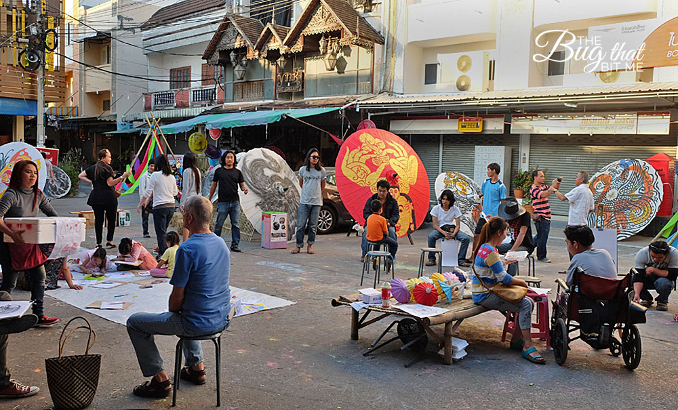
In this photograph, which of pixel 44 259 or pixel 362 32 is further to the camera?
pixel 362 32

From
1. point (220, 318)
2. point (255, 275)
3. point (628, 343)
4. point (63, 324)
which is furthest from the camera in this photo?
point (255, 275)

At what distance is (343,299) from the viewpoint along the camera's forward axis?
5.61 metres

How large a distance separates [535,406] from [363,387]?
4.05 ft

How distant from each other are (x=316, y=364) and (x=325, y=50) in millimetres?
16154

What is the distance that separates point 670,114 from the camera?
1293 cm

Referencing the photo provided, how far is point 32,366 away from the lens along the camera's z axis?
15.7 feet

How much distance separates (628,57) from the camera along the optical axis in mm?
13828

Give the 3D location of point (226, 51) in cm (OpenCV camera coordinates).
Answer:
(-441, -599, 2353)

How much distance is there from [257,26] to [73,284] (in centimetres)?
1757

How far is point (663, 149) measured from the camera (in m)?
13.7

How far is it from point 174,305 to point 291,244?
775cm

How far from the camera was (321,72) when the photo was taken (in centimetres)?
2048

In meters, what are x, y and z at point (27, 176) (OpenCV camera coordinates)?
(-2.95, -0.27, 5.71)

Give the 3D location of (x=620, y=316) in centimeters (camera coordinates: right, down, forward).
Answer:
(230, 91, 493)

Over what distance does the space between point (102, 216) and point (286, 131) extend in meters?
12.4

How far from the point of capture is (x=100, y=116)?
3141cm

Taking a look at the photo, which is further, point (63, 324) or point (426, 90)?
point (426, 90)

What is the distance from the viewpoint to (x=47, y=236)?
558cm

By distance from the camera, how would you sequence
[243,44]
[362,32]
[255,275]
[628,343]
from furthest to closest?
[243,44] → [362,32] → [255,275] → [628,343]

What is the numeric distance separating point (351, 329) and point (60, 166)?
20.2 meters

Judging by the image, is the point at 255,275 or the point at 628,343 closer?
the point at 628,343

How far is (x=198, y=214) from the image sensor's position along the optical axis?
409cm
